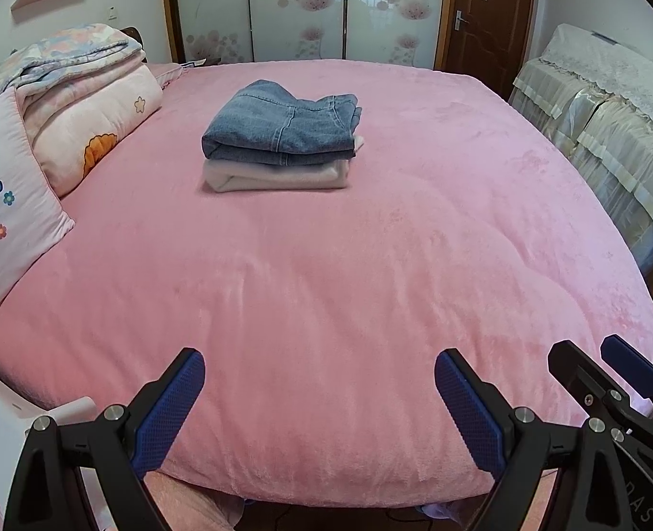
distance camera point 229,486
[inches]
8.6
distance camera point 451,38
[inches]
78.0
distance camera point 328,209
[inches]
17.7
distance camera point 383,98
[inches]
34.8
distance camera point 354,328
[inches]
12.3
